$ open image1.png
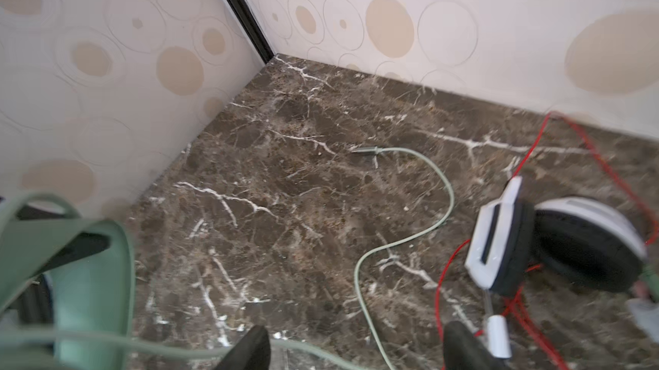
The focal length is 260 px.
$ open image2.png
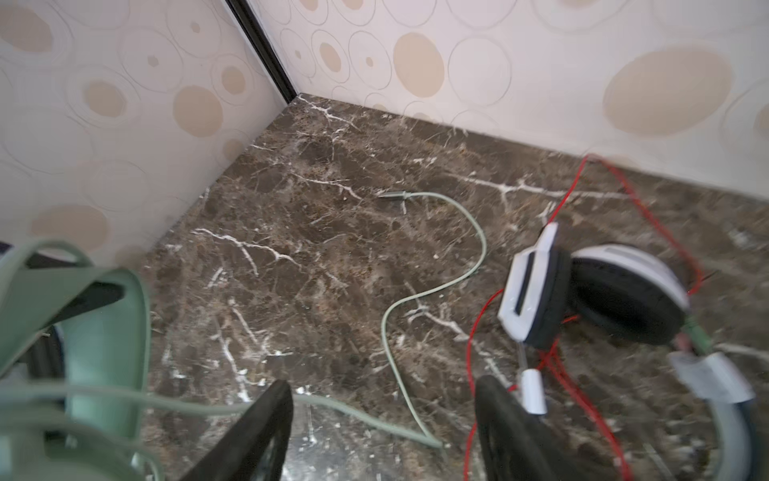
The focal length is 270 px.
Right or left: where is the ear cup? right
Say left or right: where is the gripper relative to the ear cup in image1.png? left
